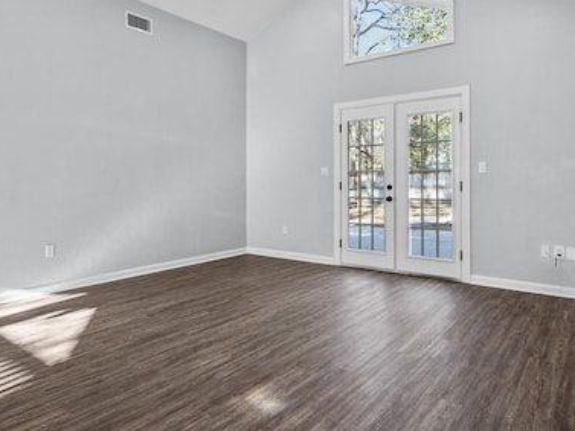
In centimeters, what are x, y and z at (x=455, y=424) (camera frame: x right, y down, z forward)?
(76, 93, 211)

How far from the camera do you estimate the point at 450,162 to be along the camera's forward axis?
4.92 meters

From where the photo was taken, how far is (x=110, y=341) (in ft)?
10.7

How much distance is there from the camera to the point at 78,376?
269cm

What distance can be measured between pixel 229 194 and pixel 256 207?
0.47 meters

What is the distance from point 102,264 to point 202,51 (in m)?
3.08

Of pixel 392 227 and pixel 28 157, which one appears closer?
pixel 28 157

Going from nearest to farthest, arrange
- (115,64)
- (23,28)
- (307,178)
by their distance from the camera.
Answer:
(23,28) → (115,64) → (307,178)

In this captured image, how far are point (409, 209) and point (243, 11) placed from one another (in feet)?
11.4

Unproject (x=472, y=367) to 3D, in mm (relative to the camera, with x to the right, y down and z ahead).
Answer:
(1080, 878, 2716)

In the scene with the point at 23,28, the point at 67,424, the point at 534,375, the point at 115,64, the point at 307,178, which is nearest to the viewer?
the point at 67,424

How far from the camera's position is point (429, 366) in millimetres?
2748

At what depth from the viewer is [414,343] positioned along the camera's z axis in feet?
10.3

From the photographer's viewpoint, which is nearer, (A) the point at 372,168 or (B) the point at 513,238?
(B) the point at 513,238

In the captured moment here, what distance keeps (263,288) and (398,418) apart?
8.81ft

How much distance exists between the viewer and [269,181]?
664 cm

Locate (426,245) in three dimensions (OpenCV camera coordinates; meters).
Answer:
(1.58, 0.33, 5.16)

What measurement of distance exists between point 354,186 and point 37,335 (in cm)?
378

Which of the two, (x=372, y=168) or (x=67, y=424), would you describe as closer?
(x=67, y=424)

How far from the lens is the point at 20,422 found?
220 centimetres

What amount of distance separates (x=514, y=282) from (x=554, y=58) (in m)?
2.23

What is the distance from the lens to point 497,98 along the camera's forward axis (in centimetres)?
455

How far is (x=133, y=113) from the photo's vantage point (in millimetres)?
5338
